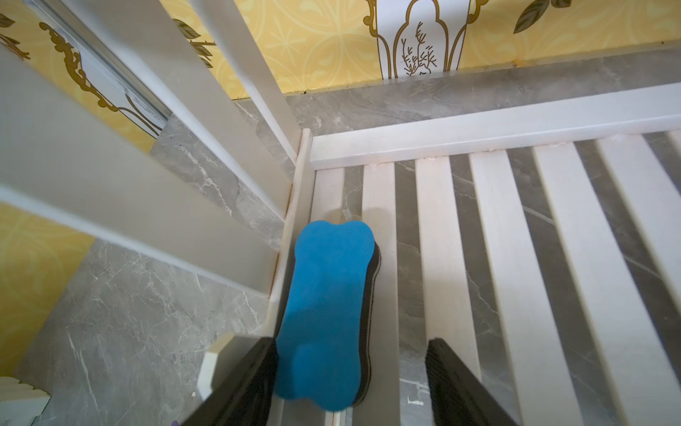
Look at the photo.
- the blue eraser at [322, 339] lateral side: left
